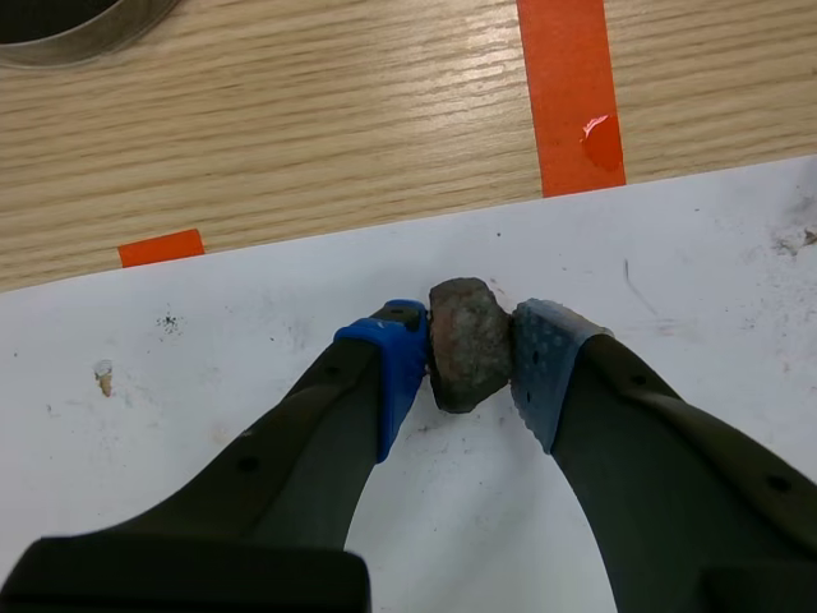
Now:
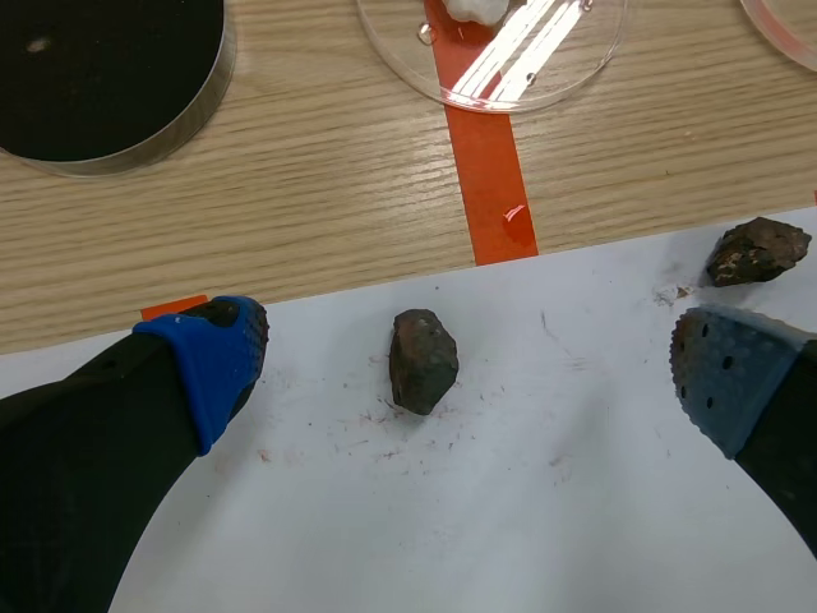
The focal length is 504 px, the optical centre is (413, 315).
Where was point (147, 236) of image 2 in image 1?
[119, 151]
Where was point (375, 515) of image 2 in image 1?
[406, 498]
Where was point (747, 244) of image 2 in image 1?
out of view
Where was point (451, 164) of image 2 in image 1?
[517, 55]
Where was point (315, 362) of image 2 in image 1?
[335, 316]
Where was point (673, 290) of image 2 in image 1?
[799, 235]
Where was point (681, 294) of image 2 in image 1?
[809, 240]
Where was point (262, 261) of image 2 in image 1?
[266, 186]
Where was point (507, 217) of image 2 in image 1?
[586, 131]
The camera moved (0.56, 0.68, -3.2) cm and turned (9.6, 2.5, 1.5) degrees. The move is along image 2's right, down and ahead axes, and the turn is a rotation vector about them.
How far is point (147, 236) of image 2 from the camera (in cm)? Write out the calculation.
Same point in image 1: (119, 151)
Lens distortion: small
Without the rotation = (119, 151) rotated by (-9.6, -2.5, -1.5) degrees = (98, 245)
Parallax in x = 98 - 147 = -49 px
Pixels from centre = 98 - 413 = -315 px
Depth = (focal length * move right - pixels from centre * move ahead) / parallax = (504 * 0.56 - (-315) * (-3.2)) / (-49) = (282.24 - 1008) / (-49) = -725.76 / (-49) = 14.8 cm
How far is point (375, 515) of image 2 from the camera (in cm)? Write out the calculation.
Same point in image 1: (406, 498)
Lens distortion: small
Without the rotation = (406, 498) rotated by (-9.6, -2.5, -1.5) degrees = (389, 602)
Parallax in y = 602 - 515 = 87 px
Pixels from centre = 602 - 315 = 287 px
Depth = (focal length * move down - pixels from centre * move ahead) / parallax = (504 * 0.68 - 287 * (-3.2)) / 87 = (342.72 - (-918.4)) / 87 = 1261.12 / 87 = 14.5 cm
